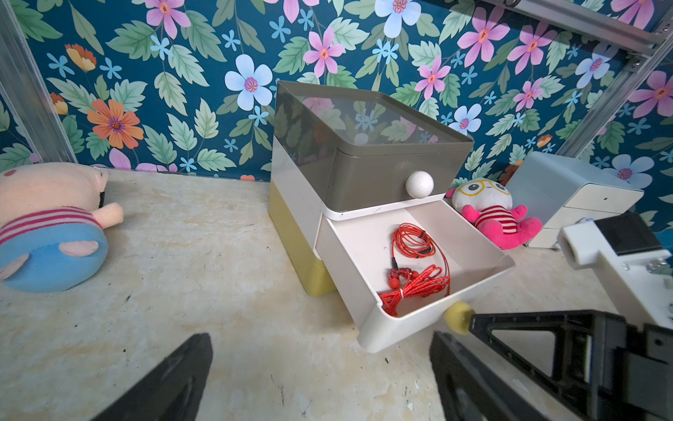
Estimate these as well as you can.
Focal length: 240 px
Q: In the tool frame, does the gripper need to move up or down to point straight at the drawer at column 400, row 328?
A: down
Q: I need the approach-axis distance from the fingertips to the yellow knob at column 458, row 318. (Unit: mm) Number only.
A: 95
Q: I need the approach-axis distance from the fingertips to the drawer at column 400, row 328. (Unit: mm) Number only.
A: 77
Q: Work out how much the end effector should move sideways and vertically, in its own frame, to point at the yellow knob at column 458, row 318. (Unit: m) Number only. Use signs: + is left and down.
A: -0.127, 0.099
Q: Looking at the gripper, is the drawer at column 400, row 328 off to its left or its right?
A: right
